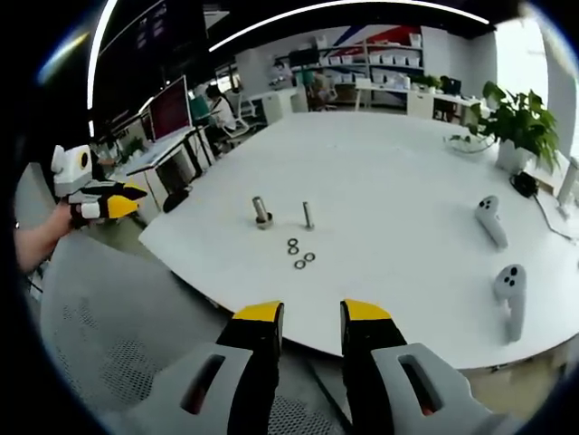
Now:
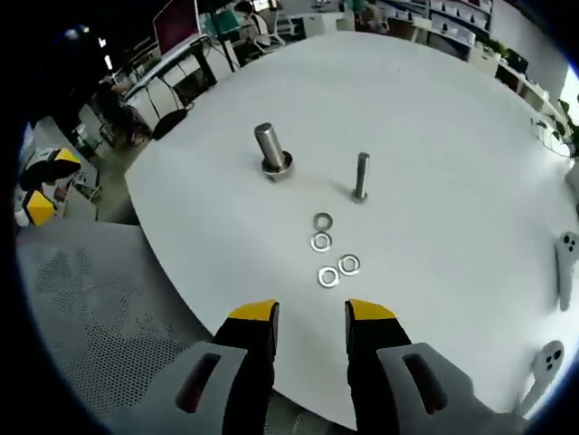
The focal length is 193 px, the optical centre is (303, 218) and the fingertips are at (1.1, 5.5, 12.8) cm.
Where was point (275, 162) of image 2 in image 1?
[263, 217]
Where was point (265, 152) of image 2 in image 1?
[258, 212]
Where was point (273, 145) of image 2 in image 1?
[262, 208]
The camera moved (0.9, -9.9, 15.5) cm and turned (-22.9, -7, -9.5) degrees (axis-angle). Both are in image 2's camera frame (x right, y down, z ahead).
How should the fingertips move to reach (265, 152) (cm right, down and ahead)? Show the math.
Match in image 1: (258, 212)
Lens distortion: too large to triangulate
Depth ≈ 18.4 cm
Right of the camera ≈ -3.9 cm
Down from the camera ≈ -6.7 cm
Offset = (right, down, depth) - fingertips = (-3.9, -6.7, 18.4) - (1.1, 5.5, 12.8) = (-5.0, -12.2, 5.6) cm
Between the fingers? no
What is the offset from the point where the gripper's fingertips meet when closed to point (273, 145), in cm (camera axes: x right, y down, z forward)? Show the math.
Match in image 1: (262, 208)
Lens distortion: too large to triangulate
Depth ≈ 17.7 cm
Right of the camera ≈ -3.0 cm
Down from the camera ≈ -7.2 cm
Offset = (right, down, depth) - fingertips = (-3.0, -7.2, 17.7) - (1.1, 5.5, 12.8) = (-4.1, -12.7, 4.9) cm
Between the fingers? no
